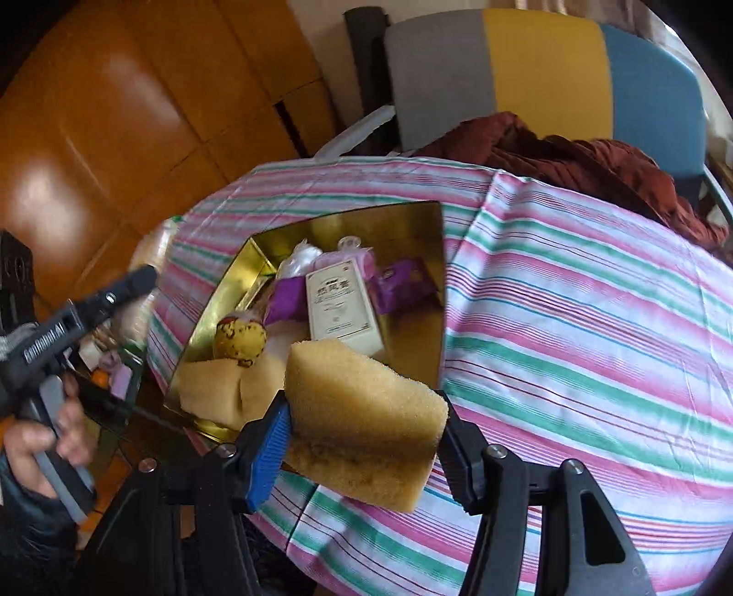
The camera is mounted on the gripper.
Operator: What's the camera's distance to the spotted yellow toy at 241,339 in cm?
Robot: 24.1 cm
Operator: What's the distance from my viewpoint to the white carton at 341,302 in cm?
Robot: 23.7 cm
Operator: Compared with the yellow sponge at 361,412, is the dark red garment at 572,155 closer to the camera? (Y/N)
Robot: N
Operator: Length of the straight line joining the white carton at 341,302 and the yellow sponge at 361,412 in cm?
Robot: 15.1 cm
Operator: what depth is the spot at 292,157 at
(Unit: cm)
Robot: 111.8 cm
Operator: If you measured straight from the spotted yellow toy at 241,339 to the dark red garment at 572,155 with a ruler, what would you get in cm?
Robot: 59.5 cm
Operator: Okay, the spot at 531,213 versus the spot at 556,414: which one's closer to the camera?
Robot: The spot at 556,414
